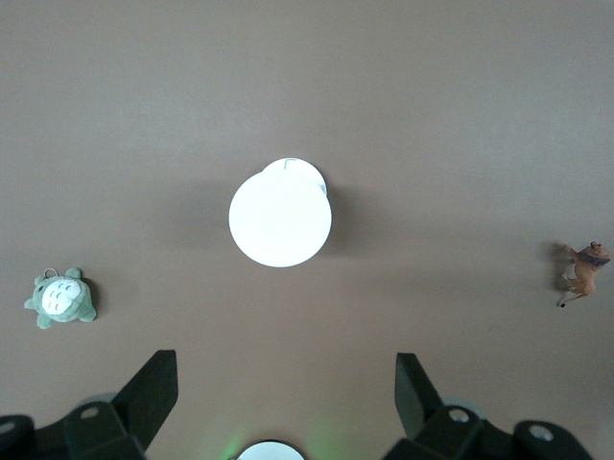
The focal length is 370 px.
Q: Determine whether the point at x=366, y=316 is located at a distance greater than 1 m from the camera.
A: no
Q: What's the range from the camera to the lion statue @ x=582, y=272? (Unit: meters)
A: 0.61
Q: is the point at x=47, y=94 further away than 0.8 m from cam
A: no
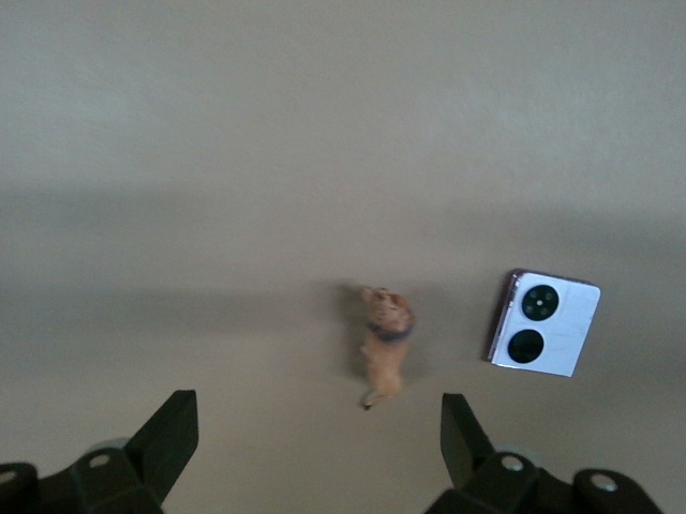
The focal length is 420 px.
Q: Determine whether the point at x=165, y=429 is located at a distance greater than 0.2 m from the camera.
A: no
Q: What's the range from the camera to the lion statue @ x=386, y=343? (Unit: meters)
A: 0.29
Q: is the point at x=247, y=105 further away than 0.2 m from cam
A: yes
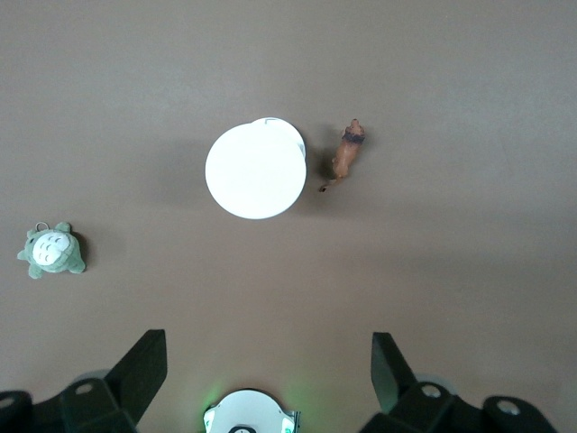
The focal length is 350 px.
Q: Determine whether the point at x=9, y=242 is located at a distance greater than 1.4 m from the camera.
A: no
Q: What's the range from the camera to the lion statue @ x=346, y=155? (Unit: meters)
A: 0.56
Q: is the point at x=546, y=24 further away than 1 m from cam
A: no
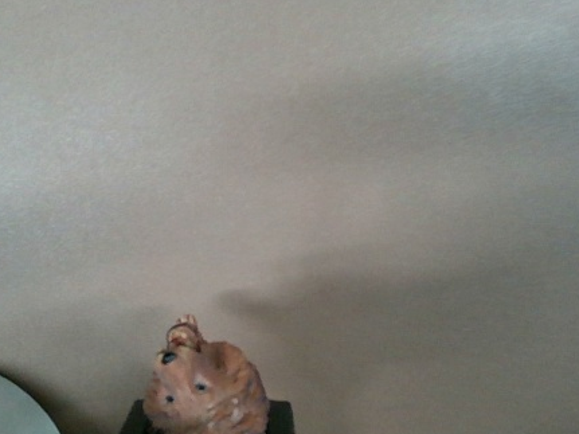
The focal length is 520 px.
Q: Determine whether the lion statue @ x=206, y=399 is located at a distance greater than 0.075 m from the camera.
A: yes
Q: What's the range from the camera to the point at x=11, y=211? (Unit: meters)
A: 0.21
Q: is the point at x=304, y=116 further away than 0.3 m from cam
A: no
